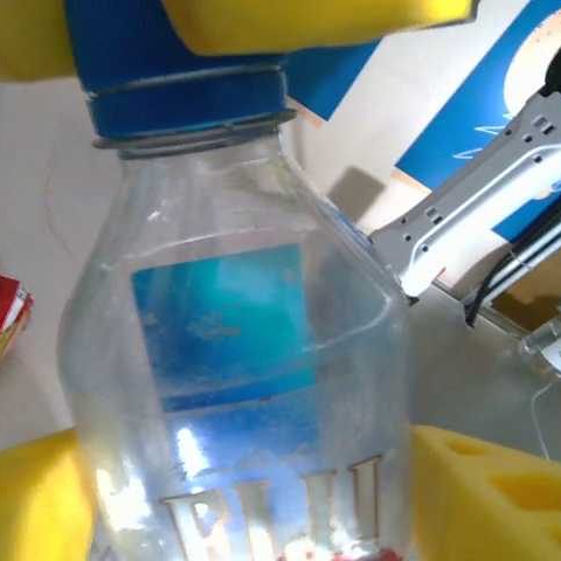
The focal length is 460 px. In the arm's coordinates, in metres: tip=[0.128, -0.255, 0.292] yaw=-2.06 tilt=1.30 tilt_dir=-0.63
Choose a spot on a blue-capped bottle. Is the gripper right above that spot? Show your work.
Blue-capped bottle: at (234, 332)
Going straight down, the gripper lands at: (249, 450)
Offset right in the picture ≈ -0.020 m
Offset up in the picture ≈ -0.004 m
Picture right, in the arm's axes = (cos(yaw), sin(yaw)) = (cos(-2.06), sin(-2.06)) = (-0.470, -0.883)
Picture up, in the arm's axes = (-sin(yaw), cos(yaw)) = (0.883, -0.470)
Move = offset right × picture right + offset up × picture up = -0.020 × (-0.470, -0.883) + (-0.004) × (0.883, -0.470) = (0.006, 0.020) m
Goal = tip + move = (0.128, -0.255) + (0.006, 0.020) = (0.134, -0.235) m
Distance to move = √(0.006² + 0.020²) = 0.021 m
Lined up (within 0.02 m)? 0.021 ≥ 0.02, so no
